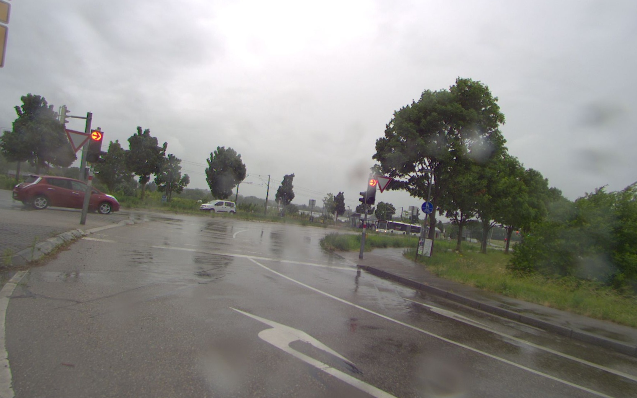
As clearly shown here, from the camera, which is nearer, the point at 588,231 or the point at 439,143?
the point at 588,231

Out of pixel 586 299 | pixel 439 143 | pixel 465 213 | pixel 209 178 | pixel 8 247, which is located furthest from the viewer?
pixel 209 178

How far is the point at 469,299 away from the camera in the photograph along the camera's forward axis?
9301mm

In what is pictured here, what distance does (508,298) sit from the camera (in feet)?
34.0

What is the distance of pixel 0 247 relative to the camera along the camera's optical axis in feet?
20.7

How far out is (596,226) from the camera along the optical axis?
1632cm

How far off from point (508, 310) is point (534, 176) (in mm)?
37981

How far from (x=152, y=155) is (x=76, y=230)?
1516 inches

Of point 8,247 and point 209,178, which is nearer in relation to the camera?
point 8,247

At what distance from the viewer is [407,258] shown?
67.1 feet

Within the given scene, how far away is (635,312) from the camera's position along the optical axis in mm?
9196

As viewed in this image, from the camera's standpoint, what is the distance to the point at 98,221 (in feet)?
50.9

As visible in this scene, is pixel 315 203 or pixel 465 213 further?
pixel 315 203

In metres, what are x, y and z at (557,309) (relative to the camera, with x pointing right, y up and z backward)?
(6.06, -2.70, -9.40)

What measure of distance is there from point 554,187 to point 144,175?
55.4 meters

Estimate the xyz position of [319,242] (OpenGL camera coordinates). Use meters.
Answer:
(0.07, -2.60, -23.38)

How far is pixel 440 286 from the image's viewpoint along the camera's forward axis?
10.6 m

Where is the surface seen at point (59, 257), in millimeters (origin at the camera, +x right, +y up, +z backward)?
(-5355, -1163, -7867)

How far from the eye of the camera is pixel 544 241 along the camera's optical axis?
62.8ft

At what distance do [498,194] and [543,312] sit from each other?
20015 millimetres

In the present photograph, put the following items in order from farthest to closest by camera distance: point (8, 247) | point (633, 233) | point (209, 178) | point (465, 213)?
point (209, 178), point (465, 213), point (633, 233), point (8, 247)

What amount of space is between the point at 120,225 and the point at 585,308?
645 inches

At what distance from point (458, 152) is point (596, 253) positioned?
291 inches
